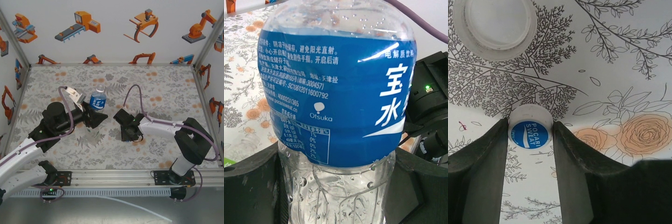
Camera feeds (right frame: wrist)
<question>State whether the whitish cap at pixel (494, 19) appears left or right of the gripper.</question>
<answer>left</answer>
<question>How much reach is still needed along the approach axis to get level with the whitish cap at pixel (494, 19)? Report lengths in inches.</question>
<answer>1.0 in</answer>
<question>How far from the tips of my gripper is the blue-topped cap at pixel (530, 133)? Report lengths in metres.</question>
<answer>0.010 m</answer>
